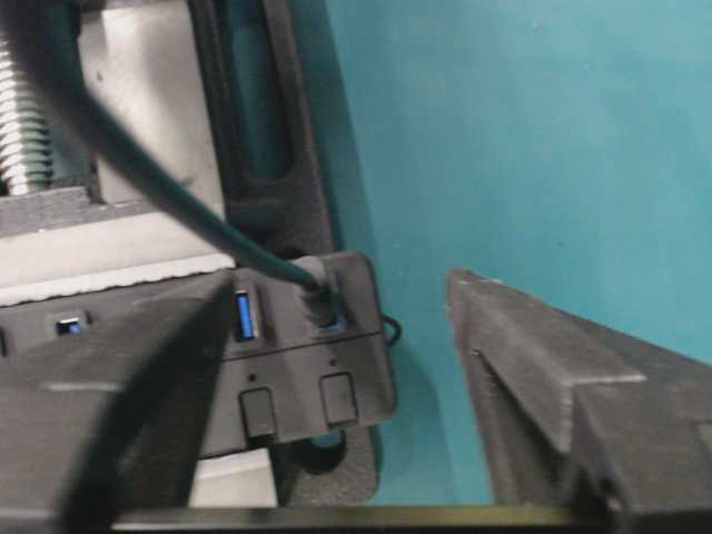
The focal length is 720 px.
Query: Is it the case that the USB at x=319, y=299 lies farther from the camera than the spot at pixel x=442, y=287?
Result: no
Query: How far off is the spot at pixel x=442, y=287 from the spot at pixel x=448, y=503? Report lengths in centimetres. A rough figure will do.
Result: 7 centimetres
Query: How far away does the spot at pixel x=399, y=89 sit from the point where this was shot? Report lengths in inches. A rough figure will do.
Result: 10 inches
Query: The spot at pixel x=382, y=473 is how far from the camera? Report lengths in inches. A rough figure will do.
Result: 9 inches
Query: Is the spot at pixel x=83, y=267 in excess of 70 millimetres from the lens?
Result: yes
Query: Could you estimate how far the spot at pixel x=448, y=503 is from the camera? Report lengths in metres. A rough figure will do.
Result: 0.23 metres
